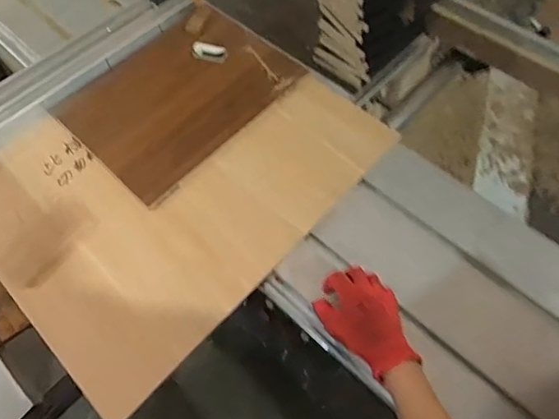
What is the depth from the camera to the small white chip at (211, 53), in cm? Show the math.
Opposite edges: (191, 48), (227, 56)
Real size across the line of sight ≈ 7.8 cm
Size in the image = √((227 - 191)² + (56 - 48)²) = 37 px
Focal length ≈ 470 px
Depth = focal length · real size / size in the image = 470 · 7.8 / 37 = 99.1 cm
